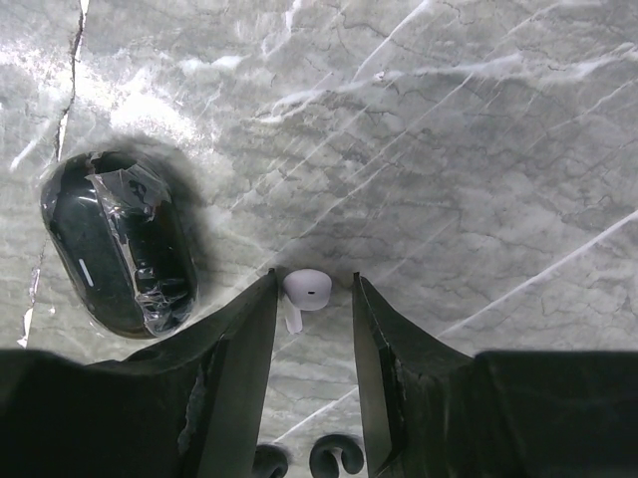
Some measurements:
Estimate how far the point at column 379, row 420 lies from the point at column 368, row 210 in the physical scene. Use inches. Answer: about 3.1 in
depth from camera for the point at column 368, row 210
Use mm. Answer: about 139 mm
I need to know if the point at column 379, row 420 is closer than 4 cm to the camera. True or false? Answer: false
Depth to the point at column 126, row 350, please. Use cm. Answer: about 16.8 cm
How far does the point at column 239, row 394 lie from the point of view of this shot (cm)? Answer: about 9.5 cm
